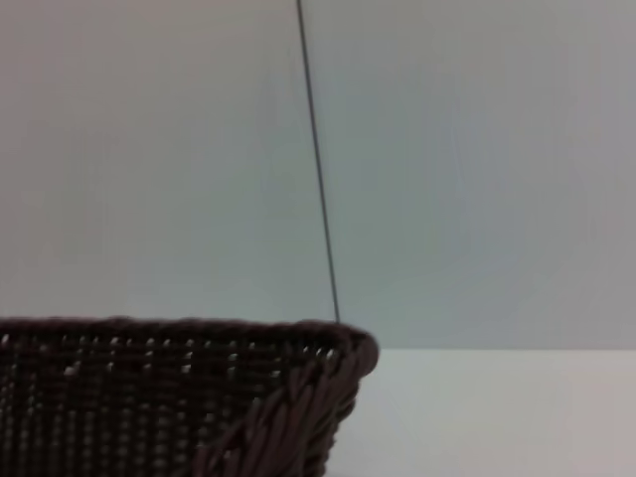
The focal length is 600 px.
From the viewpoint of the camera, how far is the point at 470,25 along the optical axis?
1.623 feet

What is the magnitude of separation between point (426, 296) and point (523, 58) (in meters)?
0.222

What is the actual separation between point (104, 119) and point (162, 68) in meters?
0.084

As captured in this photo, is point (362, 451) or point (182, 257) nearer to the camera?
point (362, 451)

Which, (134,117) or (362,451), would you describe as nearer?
(362,451)

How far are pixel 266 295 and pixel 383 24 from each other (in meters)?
0.278

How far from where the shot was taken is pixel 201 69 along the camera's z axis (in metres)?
0.570

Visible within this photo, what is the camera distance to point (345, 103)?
1.773 feet

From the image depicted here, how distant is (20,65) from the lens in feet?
2.035

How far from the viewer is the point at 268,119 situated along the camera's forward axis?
1.844ft

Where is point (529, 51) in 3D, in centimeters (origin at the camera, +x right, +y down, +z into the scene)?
(16.4, -15.2, 48.7)

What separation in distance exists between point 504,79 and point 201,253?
332mm

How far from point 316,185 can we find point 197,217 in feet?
0.429

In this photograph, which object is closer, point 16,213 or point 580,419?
point 580,419

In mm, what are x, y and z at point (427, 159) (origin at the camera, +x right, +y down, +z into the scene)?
(91, -71, 531)

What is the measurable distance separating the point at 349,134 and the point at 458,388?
24.1 centimetres

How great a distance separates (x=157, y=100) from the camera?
590 mm

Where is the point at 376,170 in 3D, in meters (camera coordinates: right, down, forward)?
(0.047, -0.063, 0.547)

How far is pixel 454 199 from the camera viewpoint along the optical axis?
0.533 m

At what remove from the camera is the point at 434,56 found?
509mm

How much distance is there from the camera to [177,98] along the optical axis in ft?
1.914
